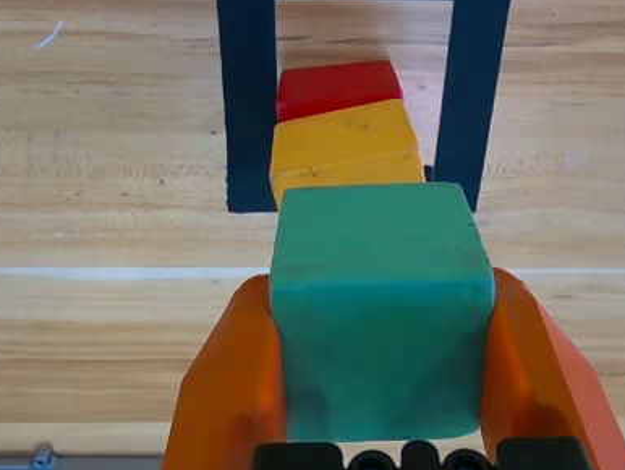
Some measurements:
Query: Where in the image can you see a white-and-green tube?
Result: I can't tell, because I don't see any white-and-green tube.
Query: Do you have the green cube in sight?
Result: Yes.
